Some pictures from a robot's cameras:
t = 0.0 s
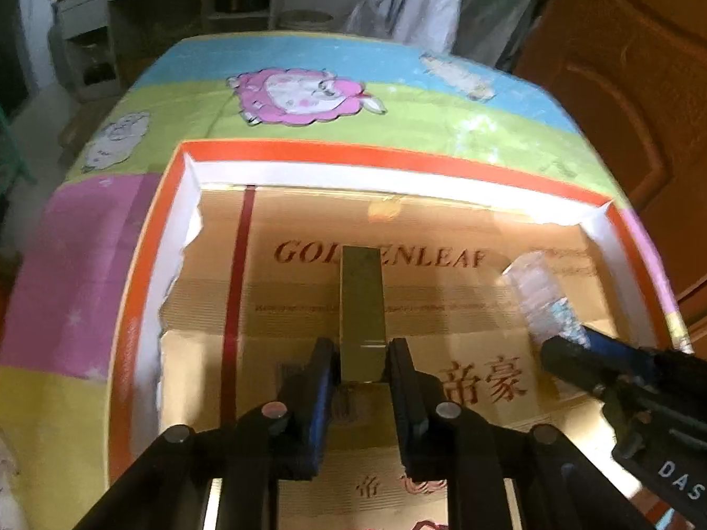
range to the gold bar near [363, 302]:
126 millimetres.
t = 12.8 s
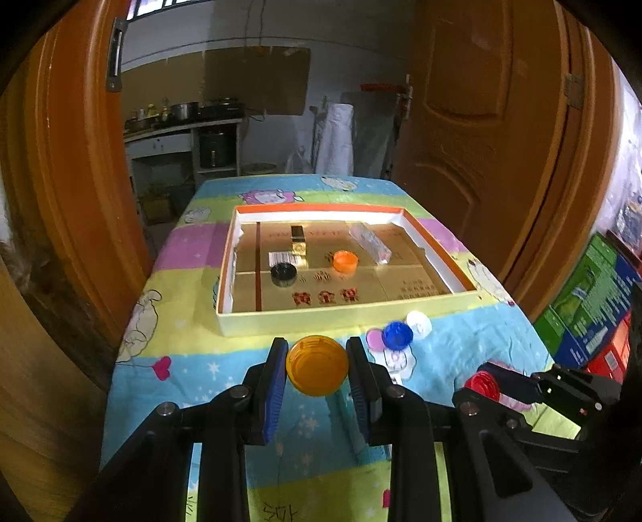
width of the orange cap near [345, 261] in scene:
32 millimetres.
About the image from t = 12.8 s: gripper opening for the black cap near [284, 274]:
30 millimetres.
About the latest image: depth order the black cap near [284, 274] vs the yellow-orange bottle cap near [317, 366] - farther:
The black cap.
